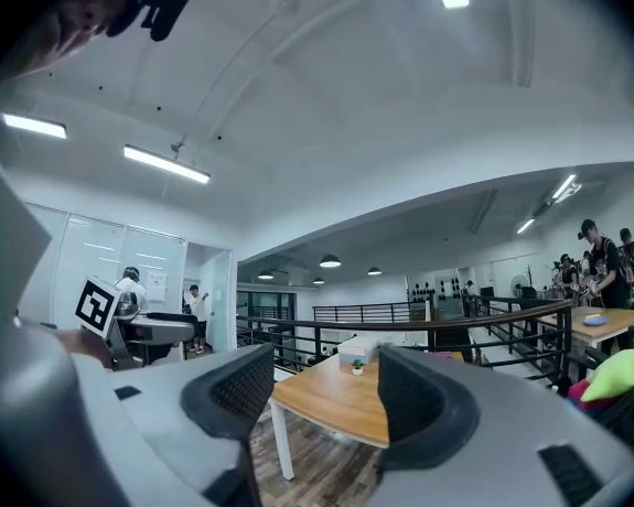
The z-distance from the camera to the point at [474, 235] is 433 centimeters.
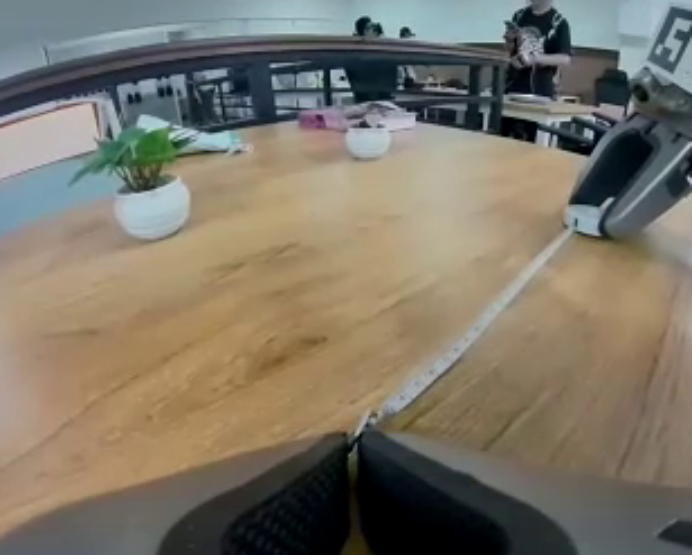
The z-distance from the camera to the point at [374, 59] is 105 centimeters.
